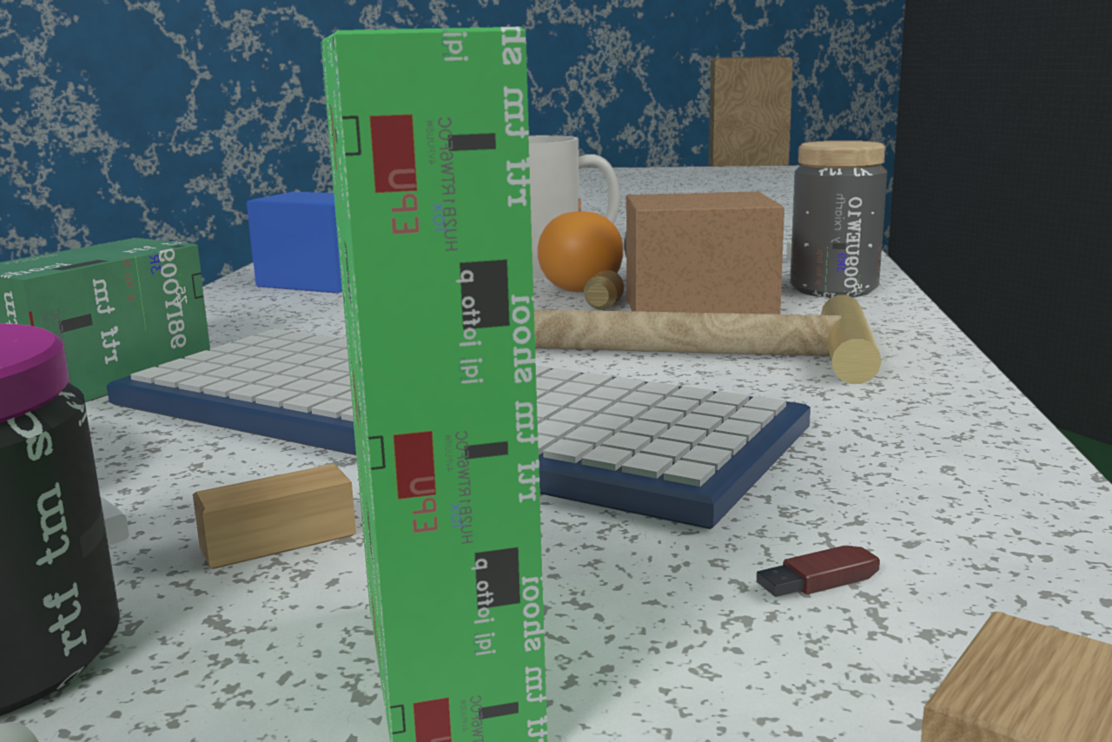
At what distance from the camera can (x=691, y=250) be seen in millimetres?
711

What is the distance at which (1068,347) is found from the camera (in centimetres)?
305.6

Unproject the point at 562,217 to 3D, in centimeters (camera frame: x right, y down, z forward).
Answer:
(0.5, -11.9, 81.0)

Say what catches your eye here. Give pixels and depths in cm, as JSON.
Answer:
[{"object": "hammer", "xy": [722, 334], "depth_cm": 63.5}, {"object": "block", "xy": [295, 241], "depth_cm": 84.9}]

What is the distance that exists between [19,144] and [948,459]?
7.795 ft

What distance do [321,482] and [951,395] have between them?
13.58 inches

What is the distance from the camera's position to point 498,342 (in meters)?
0.24

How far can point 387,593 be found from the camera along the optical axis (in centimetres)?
25.6

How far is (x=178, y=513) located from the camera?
439 millimetres

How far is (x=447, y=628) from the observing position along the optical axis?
263mm

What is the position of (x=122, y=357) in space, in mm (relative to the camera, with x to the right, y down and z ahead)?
(-252, -8, 603)

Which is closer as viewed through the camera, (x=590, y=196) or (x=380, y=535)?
(x=380, y=535)

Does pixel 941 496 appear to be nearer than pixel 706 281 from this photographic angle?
Yes

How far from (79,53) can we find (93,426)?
210.9 cm

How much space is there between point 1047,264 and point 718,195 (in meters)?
2.67

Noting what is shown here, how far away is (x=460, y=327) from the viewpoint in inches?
9.53

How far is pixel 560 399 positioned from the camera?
1.702 ft
